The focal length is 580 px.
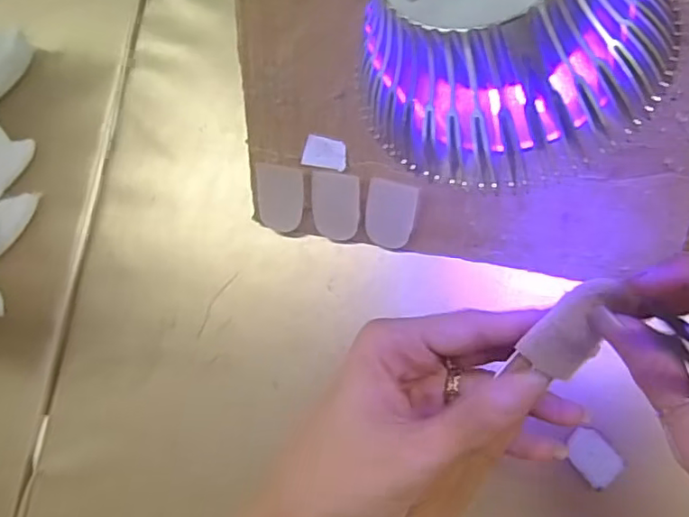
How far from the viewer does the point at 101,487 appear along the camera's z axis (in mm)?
442

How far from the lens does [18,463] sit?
456 mm

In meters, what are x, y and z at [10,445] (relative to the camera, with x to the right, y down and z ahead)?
(-0.216, 0.122, 0.461)

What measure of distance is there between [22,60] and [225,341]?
27.5cm

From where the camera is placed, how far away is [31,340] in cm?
47.4

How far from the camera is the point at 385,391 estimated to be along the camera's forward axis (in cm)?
24.1

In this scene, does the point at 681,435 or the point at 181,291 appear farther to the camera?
the point at 181,291

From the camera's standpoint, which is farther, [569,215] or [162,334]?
[162,334]

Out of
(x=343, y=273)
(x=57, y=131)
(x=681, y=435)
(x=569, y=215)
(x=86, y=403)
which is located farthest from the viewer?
(x=57, y=131)

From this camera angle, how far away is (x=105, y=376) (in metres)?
0.449

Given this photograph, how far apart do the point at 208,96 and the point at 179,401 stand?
220 millimetres

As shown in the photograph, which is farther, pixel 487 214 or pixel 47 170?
pixel 47 170

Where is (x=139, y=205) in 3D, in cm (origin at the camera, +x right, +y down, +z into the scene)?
(-14.4, -4.2, 46.6)

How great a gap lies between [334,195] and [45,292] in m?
0.228

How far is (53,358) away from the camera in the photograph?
1.534 ft

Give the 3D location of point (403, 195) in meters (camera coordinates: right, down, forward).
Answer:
(0.041, -0.042, 0.377)

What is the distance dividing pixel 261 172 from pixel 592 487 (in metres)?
0.290

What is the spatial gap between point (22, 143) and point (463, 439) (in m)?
0.421

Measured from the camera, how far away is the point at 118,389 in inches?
17.52

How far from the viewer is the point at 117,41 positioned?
49.6 centimetres

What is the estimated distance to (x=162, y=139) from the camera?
1.547ft

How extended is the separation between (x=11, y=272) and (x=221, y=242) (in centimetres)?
15.8

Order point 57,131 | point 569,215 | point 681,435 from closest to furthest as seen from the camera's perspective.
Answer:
1. point 681,435
2. point 569,215
3. point 57,131
